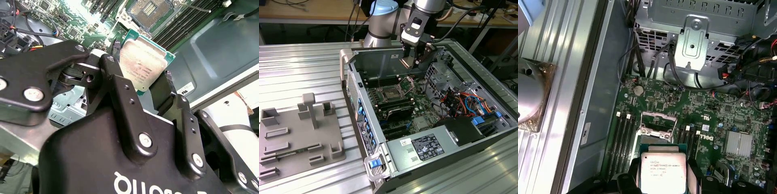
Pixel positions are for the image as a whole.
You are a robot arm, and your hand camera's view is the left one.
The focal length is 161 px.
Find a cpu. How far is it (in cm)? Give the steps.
Position in the image: (143, 60)
Opposite edges: (122, 45), (158, 76)
Span in pixels = sqrt((158 - 122)^2 + (76 - 45)^2) = 48 px
Real span: about 4.4 cm
Depth = focal length * real span / span in pixels = 161 * 4.4 / 48 = 14.8 cm
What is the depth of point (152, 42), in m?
0.140
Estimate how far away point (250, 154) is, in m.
0.314
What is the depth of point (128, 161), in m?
0.065
